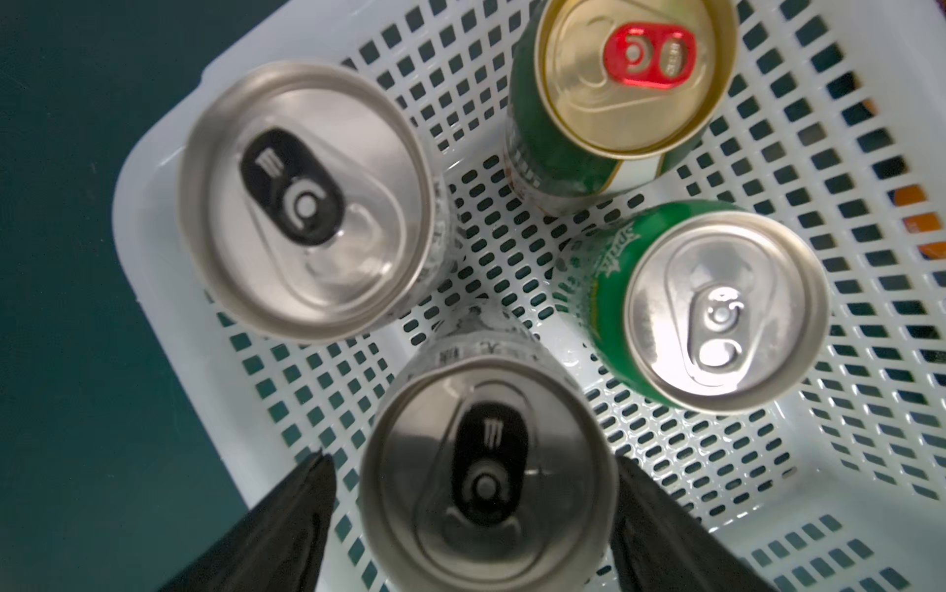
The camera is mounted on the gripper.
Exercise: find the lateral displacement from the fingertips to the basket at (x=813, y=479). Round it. Right by 21 centimeters
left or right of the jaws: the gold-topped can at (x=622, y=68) Right
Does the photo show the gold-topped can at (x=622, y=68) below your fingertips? No
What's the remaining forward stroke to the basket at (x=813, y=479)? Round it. 6 centimeters
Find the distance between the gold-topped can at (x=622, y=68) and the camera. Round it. 9 centimeters
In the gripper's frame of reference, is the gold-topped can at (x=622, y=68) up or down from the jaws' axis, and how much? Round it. Up by 10 centimeters
